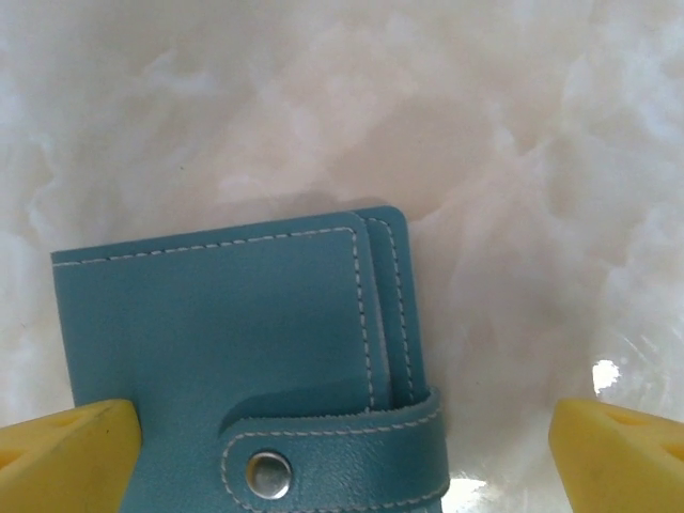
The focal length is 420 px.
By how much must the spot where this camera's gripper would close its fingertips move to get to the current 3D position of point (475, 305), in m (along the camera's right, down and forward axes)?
(0.031, -0.025, 0.006)

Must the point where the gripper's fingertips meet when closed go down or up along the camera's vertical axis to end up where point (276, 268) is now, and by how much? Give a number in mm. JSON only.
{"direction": "up", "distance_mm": 34}

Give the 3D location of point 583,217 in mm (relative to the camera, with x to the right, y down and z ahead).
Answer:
(55, -10, 96)

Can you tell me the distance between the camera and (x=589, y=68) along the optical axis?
3.68 inches

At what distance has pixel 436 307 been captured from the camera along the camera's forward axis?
100 millimetres

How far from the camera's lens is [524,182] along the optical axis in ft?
0.316

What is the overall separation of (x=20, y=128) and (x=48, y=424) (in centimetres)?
7.4

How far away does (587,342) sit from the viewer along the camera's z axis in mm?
98

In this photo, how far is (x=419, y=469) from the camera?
8.3 centimetres

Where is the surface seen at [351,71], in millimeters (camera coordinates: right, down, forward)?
(2, -44, 97)

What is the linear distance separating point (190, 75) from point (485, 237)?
8.0 cm

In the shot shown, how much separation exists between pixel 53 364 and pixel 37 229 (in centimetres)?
3.5

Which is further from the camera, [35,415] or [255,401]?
[35,415]

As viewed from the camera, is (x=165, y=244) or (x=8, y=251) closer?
(x=165, y=244)

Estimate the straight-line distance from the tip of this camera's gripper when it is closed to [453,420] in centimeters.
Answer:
2.8

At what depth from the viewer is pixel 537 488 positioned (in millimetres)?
101

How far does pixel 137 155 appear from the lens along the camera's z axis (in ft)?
0.336

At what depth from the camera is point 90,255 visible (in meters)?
0.089

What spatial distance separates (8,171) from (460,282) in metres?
0.116

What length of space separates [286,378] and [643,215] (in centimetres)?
8.8

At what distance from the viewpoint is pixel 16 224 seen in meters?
0.106

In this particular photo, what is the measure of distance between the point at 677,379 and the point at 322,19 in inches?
4.63

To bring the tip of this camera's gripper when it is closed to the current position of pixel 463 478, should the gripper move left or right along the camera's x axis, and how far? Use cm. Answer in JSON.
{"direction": "right", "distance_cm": 2.9}

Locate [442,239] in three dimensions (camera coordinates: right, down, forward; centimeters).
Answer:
(2.4, -0.5, 9.9)
